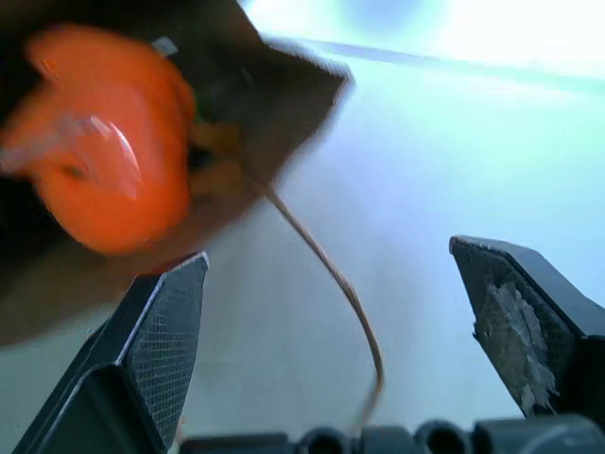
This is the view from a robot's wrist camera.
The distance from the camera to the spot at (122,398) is 6.1 cm.
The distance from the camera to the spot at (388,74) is 24.9 cm.
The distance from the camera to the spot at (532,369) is 6.8 cm.
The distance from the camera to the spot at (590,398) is 6.1 cm.
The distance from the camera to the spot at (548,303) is 6.5 cm.
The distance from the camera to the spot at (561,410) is 6.3 cm.
